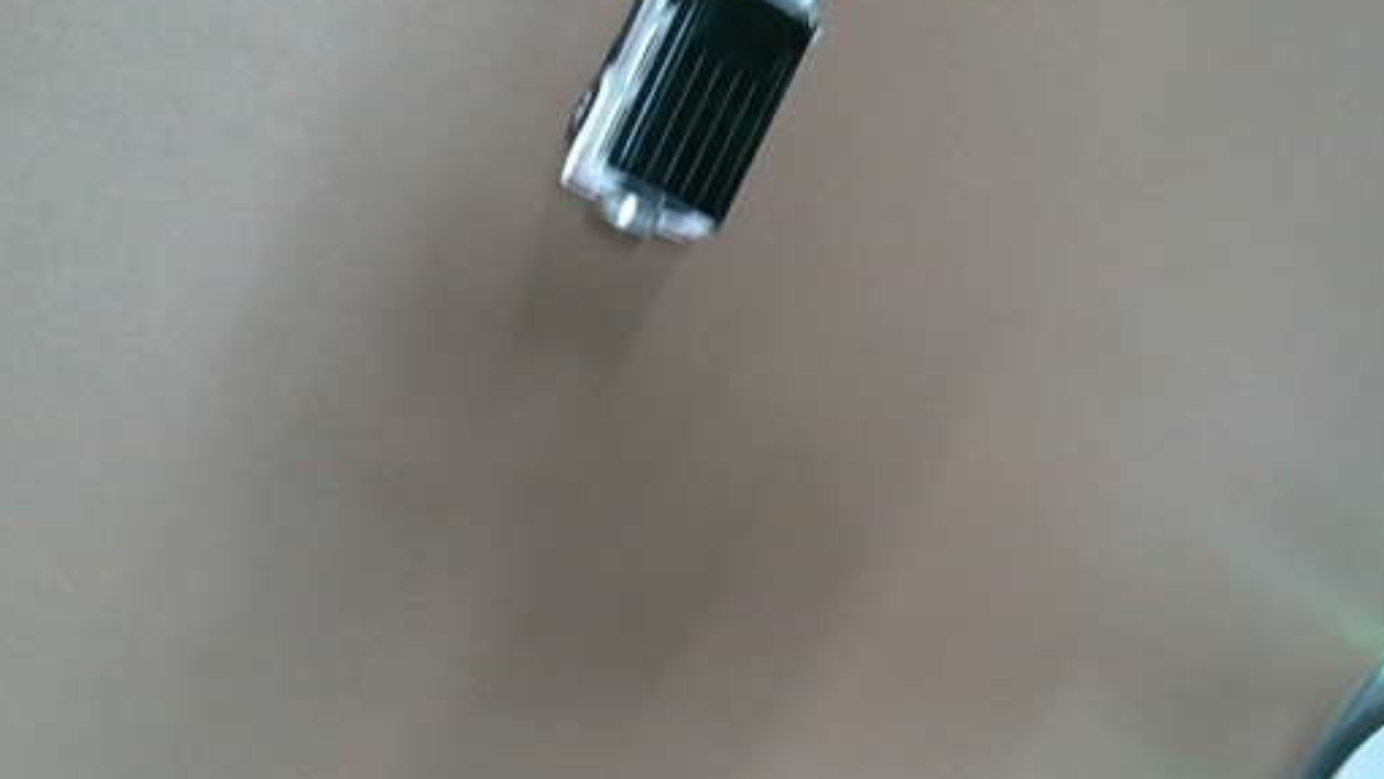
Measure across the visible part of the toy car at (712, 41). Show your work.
Physical size ≈ 5.6 cm
Endpoints: (636, 5), (791, 78)
Size in the image = sqrt((791 - 636)^2 + (78 - 5)^2) = 171 px
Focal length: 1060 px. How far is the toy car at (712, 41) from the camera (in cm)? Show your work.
Distance from the camera = focal length * physical size / size in the image = 1060 * 5.6 / 171 = 34.7 cm
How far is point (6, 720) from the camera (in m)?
0.346
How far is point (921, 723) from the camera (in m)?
0.473
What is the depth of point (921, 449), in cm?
43.6
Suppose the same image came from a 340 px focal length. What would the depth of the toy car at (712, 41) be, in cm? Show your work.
Distance from the camera = focal length * physical size / size in the image = 340 * 5.6 / 171 = 11.1 cm
